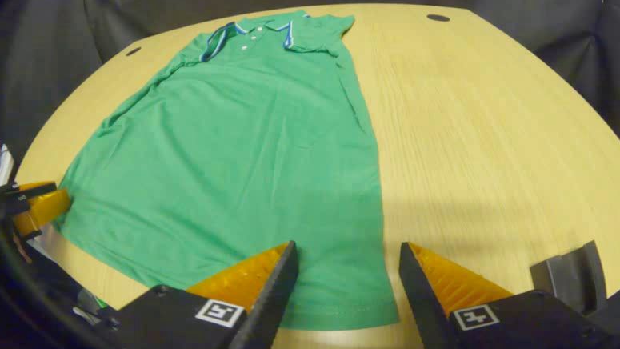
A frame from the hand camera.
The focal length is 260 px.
Prompt: Tell me the distance between the camera and the point at 246,42. Answer in millimeters.
Response: about 404 mm

Prompt: Tell me the distance between the camera and the point at 253,86. Answer in millimeters.
Response: about 310 mm

Prompt: Tell me the distance between the camera and the point at 322,281. Answer in millimeters.
Response: about 159 mm

Prompt: Tell me the distance between the camera and the point at 521,168. Answer in millimeters.
Response: about 174 mm

